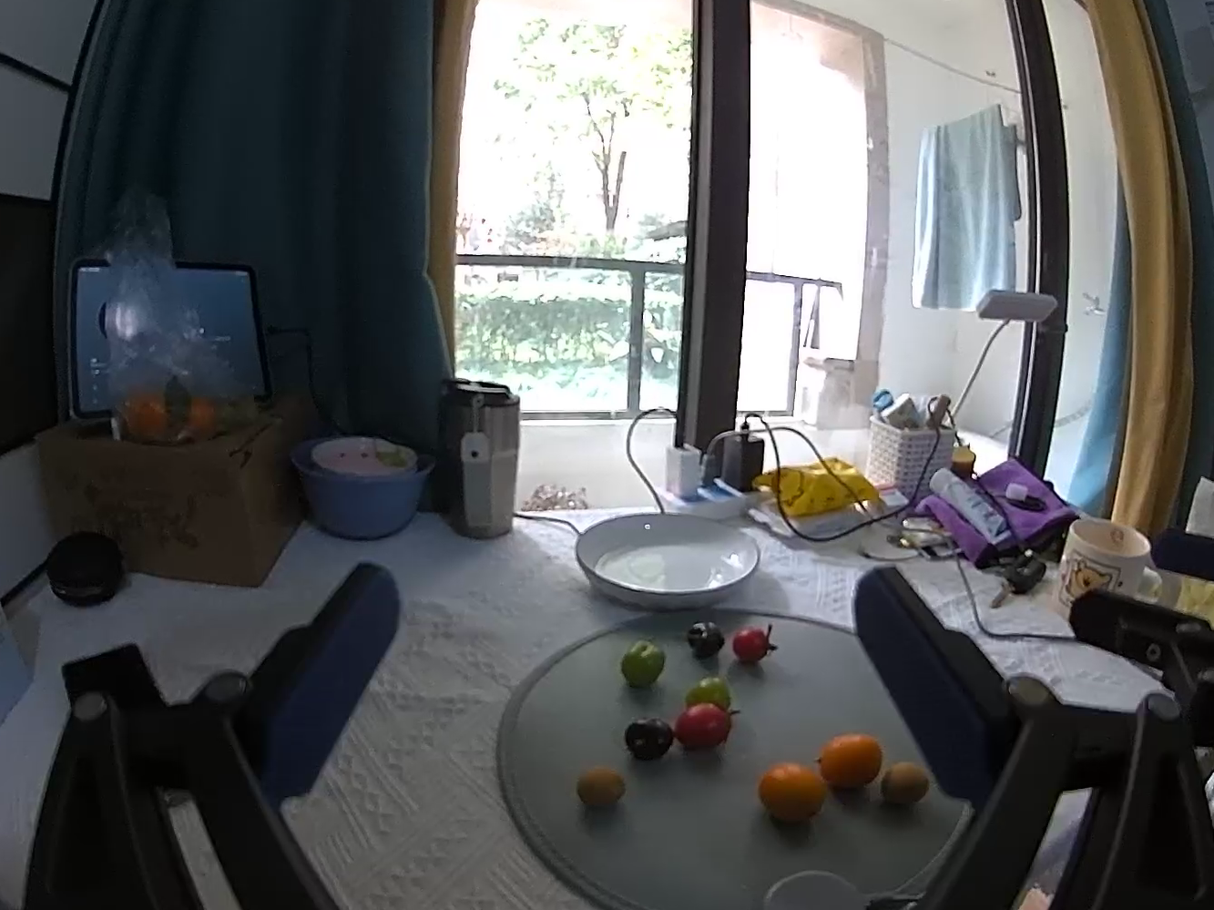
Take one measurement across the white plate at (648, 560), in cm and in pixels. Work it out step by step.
Actual size: about 17.4 cm
Edge pixels: (578, 561), (758, 561)
Apparent size = 758 - 578 = 180 px
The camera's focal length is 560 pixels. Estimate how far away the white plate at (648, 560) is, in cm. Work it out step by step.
Distance = focal length * actual size / apparent size = 560 * 17.4 / 180 = 54.1 cm
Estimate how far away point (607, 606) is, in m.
0.476
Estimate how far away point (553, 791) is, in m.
0.259
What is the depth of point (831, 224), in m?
2.217
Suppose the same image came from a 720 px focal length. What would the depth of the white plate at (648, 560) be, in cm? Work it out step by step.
Distance = focal length * actual size / apparent size = 720 * 17.4 / 180 = 69.6 cm
